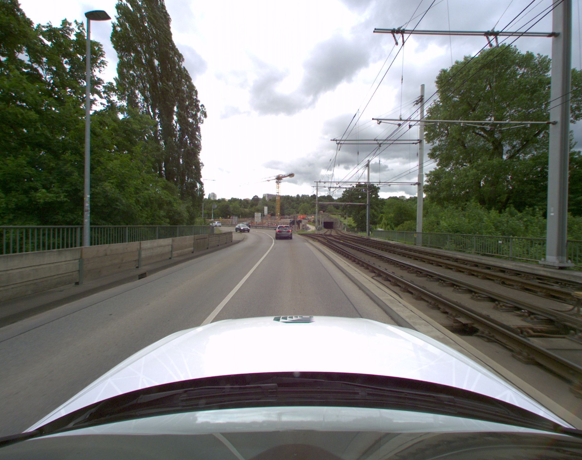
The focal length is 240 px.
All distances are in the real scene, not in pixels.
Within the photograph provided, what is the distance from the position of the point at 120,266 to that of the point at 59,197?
3.99m

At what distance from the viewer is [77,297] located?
4997mm

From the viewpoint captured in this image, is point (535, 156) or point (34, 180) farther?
point (535, 156)

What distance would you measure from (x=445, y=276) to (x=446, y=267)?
2.93 m

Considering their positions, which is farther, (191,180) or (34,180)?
(191,180)

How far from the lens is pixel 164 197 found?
46.1 ft

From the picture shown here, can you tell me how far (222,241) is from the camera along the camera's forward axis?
1678 centimetres

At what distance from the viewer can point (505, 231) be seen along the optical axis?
746 inches

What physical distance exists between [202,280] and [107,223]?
6.65 metres

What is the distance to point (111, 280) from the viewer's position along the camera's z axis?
6.03 meters

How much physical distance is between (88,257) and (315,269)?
626cm

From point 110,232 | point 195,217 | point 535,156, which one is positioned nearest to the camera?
point 110,232

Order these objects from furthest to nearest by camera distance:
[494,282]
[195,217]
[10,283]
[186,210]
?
[195,217]
[186,210]
[494,282]
[10,283]

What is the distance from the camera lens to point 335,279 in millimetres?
6844

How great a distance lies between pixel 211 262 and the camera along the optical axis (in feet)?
32.8

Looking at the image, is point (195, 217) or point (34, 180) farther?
point (195, 217)

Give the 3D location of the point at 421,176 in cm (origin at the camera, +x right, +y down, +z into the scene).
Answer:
(1043, -420, 1947)

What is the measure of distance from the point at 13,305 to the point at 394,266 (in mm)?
10107

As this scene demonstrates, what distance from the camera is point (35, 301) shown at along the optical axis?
172 inches

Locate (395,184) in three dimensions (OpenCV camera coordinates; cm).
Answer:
(855, -372, 2008)

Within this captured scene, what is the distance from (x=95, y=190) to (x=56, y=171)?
235cm

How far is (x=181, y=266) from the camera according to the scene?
29.4 feet

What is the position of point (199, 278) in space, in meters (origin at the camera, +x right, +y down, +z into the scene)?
(-2.67, 1.37, 7.14)
